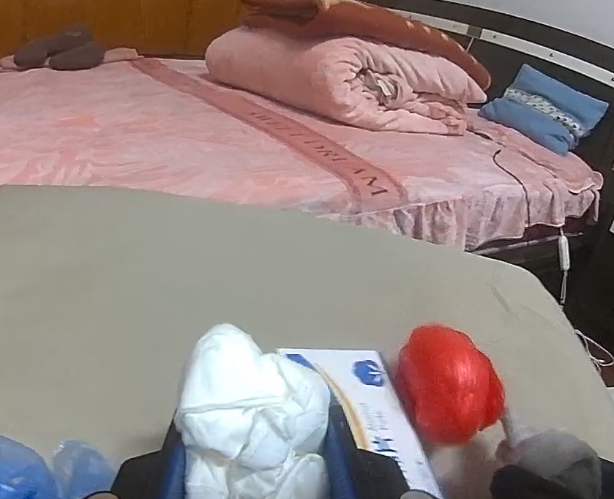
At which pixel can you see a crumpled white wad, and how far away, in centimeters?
[258,485], 8.8 centimeters

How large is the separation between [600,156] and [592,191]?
212 millimetres

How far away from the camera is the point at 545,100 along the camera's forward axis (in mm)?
1545

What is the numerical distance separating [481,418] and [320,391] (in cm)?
11.5

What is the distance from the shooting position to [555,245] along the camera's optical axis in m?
1.26

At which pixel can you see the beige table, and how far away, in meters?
(24, 317), 0.224 meters

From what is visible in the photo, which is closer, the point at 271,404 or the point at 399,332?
the point at 271,404

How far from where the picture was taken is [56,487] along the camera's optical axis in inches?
4.96

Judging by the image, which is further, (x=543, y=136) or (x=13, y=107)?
(x=543, y=136)

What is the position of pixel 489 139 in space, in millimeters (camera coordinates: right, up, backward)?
(635, 391, -1440)

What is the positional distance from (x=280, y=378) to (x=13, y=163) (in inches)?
24.13

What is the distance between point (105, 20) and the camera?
2.49m

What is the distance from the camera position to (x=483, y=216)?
3.271 ft

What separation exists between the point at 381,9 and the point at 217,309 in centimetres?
105.7

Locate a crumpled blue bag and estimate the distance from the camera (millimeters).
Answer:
(1, 485), 108 millimeters

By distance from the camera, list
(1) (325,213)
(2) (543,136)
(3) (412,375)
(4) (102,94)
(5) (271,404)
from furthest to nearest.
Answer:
(2) (543,136) > (4) (102,94) > (1) (325,213) > (3) (412,375) > (5) (271,404)

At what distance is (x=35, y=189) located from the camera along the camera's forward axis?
369 mm

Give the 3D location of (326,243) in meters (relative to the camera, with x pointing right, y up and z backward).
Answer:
(0.017, 0.005, -0.376)

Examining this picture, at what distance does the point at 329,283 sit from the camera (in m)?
0.33

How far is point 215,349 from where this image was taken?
4.02 inches

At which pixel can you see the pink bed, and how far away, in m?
[184,126], 0.826 m
